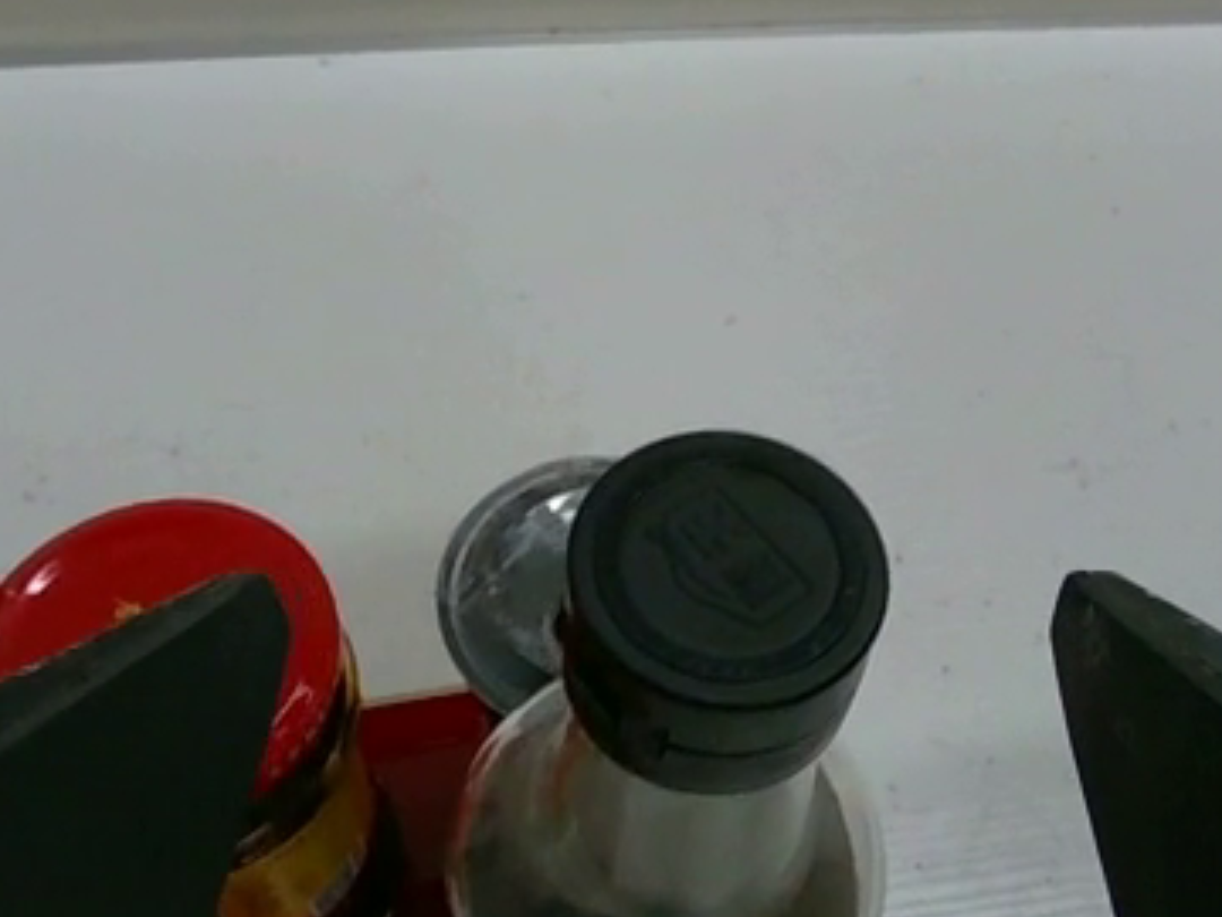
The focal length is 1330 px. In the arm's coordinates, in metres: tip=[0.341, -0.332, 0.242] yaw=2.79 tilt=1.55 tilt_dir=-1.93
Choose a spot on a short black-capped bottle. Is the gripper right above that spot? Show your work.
Short black-capped bottle: pixel (667, 854)
Spot straight below the gripper: (662, 604)
Gap right in the image ≈ 0.003 m
Gap up in the image ≈ -0.019 m
Image right, in the arm's axes = (cos(yaw), sin(yaw)) = (cos(2.79), sin(2.79)) = (-0.939, 0.344)
Image up, in the arm's axes = (-sin(yaw), cos(yaw)) = (-0.344, -0.939)
Move = gap right × image right + gap up × image up = 0.003 × (-0.939, 0.344) + (-0.019) × (-0.344, -0.939) = (0.004, 0.019) m
New position = tip + move = (0.341, -0.332) + (0.004, 0.019) = (0.345, -0.313) m
Length of the move = √(0.004² + 0.019²) = 0.019 m
Lined up (within 0.02 m)? 0.019 < 0.02, so yes
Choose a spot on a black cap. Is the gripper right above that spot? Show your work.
Black cap: pixel (724, 606)
Spot straight below the gripper: (662, 604)
Gap right in the image ≈ 0.004 m
Gap up in the image ≈ -0.013 m
Image right, in the arm's axes = (cos(yaw), sin(yaw)) = (cos(2.79), sin(2.79)) = (-0.939, 0.344)
Image up, in the arm's axes = (-sin(yaw), cos(yaw)) = (-0.344, -0.939)
Move = gap right × image right + gap up × image up = 0.004 × (-0.939, 0.344) + (-0.013) × (-0.344, -0.939) = (0.001, 0.014) m
New position = tip + move = (0.341, -0.332) + (0.001, 0.014) = (0.342, -0.318) m
Length of the move = √(0.001² + 0.014²) = 0.014 m
Lined up (within 0.02 m)? 0.014 < 0.02, so yes
